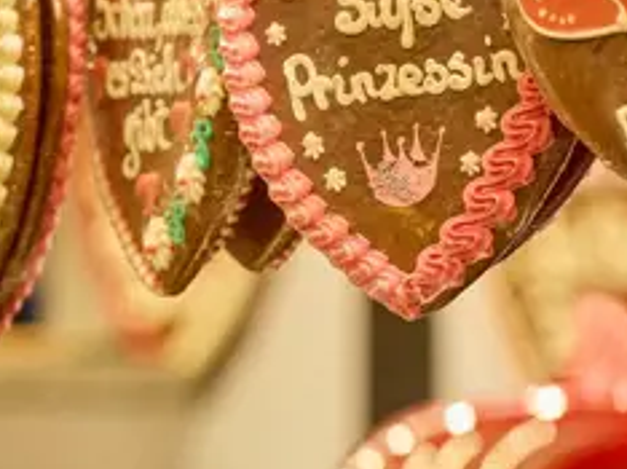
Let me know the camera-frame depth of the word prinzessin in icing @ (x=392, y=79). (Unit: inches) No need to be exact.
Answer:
77 inches, roughly.
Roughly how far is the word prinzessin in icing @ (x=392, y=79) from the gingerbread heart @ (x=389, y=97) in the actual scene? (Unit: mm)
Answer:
About 8 millimeters apart.
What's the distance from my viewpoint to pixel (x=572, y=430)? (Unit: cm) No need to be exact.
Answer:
About 150 centimeters from the camera.
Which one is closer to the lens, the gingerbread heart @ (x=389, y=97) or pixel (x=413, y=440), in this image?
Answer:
Closer: pixel (x=413, y=440)
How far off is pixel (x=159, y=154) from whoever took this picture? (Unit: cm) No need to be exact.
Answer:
Its depth is about 205 centimeters.
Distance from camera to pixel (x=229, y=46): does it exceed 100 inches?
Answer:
no
